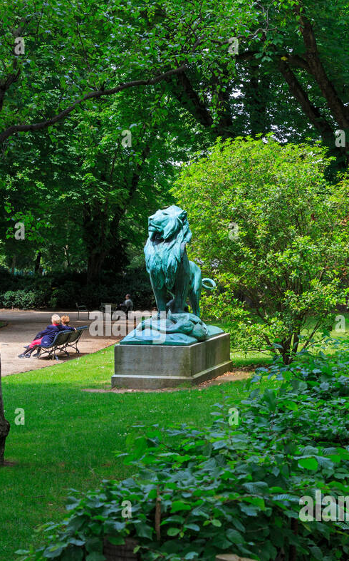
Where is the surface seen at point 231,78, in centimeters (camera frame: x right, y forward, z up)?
(94, 1298, 338)

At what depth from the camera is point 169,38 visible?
12.1 m

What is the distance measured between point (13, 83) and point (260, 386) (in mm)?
6502

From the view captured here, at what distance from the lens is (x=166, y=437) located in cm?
412

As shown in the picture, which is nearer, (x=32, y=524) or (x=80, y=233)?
(x=32, y=524)

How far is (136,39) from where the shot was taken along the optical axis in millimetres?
10753

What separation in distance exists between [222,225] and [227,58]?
4305mm

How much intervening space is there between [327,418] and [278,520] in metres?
1.79

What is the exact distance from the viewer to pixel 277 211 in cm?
1459

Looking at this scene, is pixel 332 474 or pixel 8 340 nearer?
pixel 332 474

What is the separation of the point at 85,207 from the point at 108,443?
29.0 meters

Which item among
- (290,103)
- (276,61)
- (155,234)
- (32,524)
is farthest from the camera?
(290,103)

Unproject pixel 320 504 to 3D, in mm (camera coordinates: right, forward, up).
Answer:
(681, 3402, -1038)

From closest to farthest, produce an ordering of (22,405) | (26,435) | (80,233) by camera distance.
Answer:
(26,435) < (22,405) < (80,233)

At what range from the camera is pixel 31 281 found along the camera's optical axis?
4630cm

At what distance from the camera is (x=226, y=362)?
1657 cm

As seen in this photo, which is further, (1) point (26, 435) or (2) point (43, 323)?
(2) point (43, 323)

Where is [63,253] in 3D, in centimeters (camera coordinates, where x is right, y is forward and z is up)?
(-824, 5481, 198)

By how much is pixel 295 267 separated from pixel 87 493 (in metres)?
11.5

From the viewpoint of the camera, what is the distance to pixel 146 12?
11.8m

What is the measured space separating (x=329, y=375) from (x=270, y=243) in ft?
27.9

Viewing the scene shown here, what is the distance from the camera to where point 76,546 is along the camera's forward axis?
270 cm

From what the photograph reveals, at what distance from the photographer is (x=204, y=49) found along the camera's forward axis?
36.6 ft
